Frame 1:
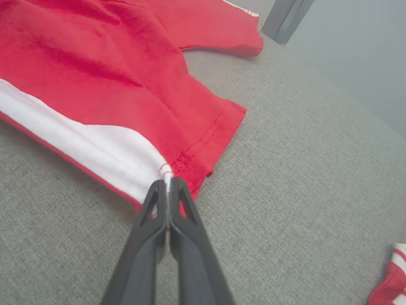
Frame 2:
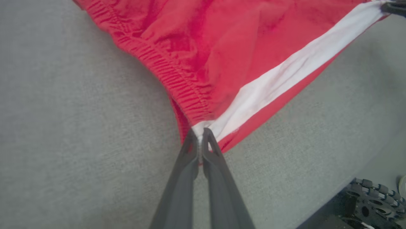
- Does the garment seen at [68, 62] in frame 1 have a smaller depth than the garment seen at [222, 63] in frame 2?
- no
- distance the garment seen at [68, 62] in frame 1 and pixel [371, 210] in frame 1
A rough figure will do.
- about 10 in
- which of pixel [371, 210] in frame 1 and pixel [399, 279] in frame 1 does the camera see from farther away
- pixel [371, 210] in frame 1
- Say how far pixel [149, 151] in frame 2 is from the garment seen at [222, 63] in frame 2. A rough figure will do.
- about 4 in
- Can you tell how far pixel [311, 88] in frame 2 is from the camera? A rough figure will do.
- about 7 in
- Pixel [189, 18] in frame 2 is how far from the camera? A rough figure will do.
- about 6 in
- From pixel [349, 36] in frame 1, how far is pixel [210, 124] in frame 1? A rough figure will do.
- about 18 in
